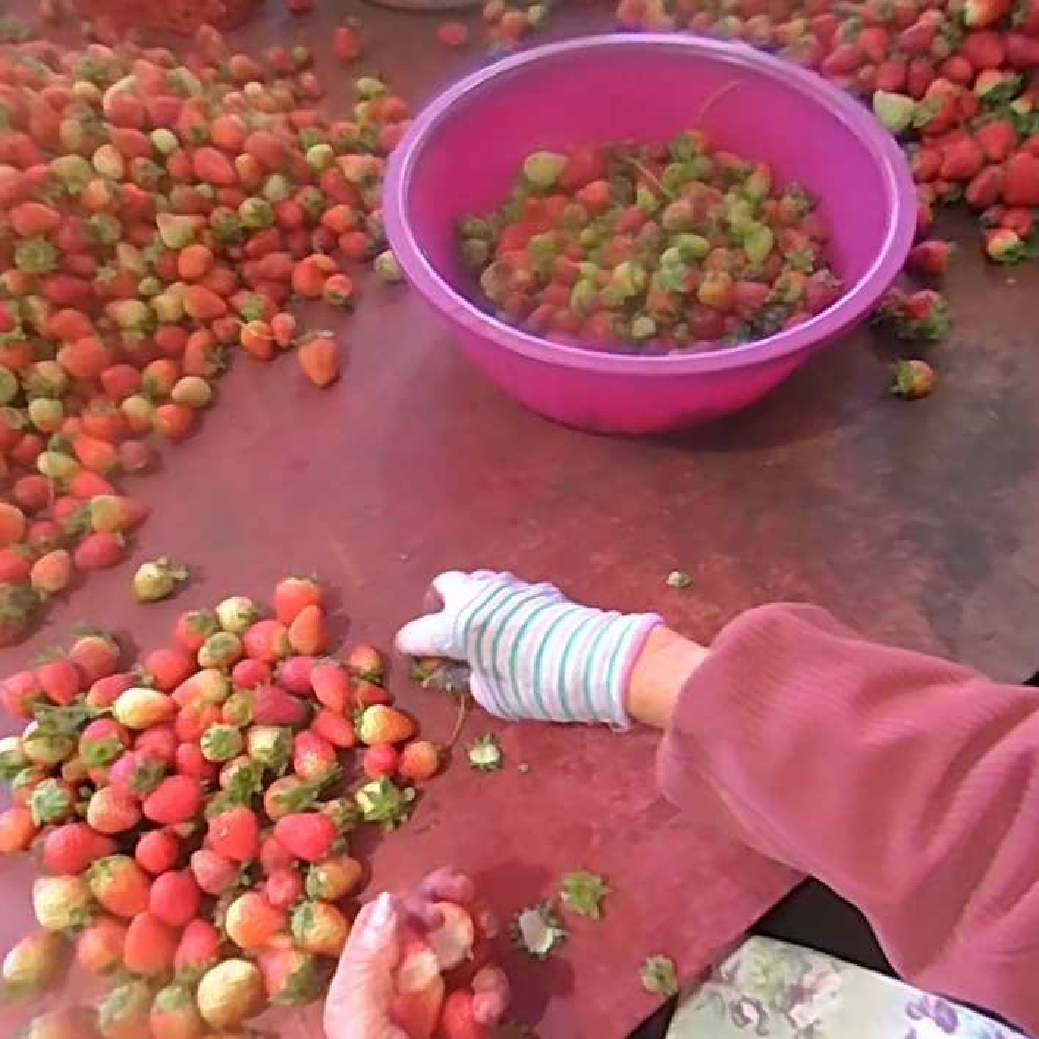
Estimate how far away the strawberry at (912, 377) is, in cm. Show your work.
Endpoints: (890, 379), (935, 379)
Physical size ≈ 3.2 cm
Size in pixels = 935 - 890 = 45 px
Focal length ≈ 820 px
Depth = focal length * physical size / size in pixels = 820 * 3.2 / 45 = 58.3 cm
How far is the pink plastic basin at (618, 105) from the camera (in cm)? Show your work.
Endpoints: (384, 230), (916, 230)
Physical size ≈ 37.7 cm
Size in pixels = 916 - 384 = 532 px
Depth = focal length * physical size / size in pixels = 820 * 37.7 / 532 = 58.1 cm
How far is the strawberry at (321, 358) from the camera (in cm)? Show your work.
Endpoints: (322, 333), (322, 388)
Physical size ≈ 4.1 cm
Size in pixels = 388 - 333 = 55 px
Depth = focal length * physical size / size in pixels = 820 * 4.1 / 55 = 61.1 cm
